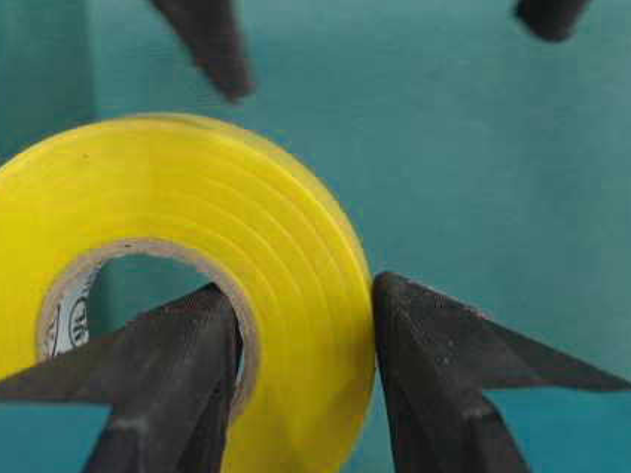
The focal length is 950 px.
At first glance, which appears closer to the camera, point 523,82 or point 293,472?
point 293,472

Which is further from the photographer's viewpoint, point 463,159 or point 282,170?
point 463,159

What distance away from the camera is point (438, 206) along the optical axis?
226 mm

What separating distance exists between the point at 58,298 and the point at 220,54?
53 millimetres

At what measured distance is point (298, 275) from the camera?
0.144m

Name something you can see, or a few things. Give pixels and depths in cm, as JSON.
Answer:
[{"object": "yellow roll", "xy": [210, 213], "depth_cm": 14.2}]

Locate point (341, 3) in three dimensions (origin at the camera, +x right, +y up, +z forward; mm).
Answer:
(6, 56, 232)

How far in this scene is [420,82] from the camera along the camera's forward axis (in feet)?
0.751

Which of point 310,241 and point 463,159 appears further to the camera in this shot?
point 463,159

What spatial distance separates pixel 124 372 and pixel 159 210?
50mm

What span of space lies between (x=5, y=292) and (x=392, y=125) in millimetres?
112

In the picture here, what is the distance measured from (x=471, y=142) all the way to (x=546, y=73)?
24mm

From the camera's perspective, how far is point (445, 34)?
230 millimetres

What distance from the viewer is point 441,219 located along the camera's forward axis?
22.5 centimetres

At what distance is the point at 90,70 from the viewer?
231 mm

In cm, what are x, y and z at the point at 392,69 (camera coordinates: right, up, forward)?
(1.8, 4.0, 22.9)

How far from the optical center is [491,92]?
0.228 metres

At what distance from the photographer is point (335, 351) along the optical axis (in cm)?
14.7
